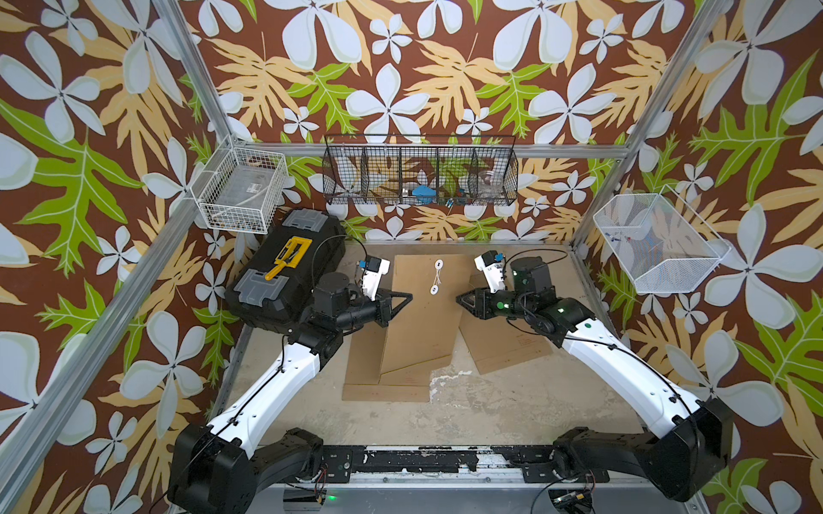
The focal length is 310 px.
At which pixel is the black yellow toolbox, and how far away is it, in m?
(266, 294), 0.857 m
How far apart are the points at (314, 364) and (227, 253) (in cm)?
60.3
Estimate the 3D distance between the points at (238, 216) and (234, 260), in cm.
25.3
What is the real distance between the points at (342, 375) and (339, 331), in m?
0.35
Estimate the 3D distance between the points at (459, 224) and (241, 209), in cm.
74.2
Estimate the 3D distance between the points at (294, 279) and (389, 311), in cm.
35.5
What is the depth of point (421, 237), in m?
1.26
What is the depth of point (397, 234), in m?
1.25
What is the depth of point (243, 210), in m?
0.77
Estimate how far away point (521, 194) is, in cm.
110.2
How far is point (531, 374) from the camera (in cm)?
91.2
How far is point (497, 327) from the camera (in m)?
1.01
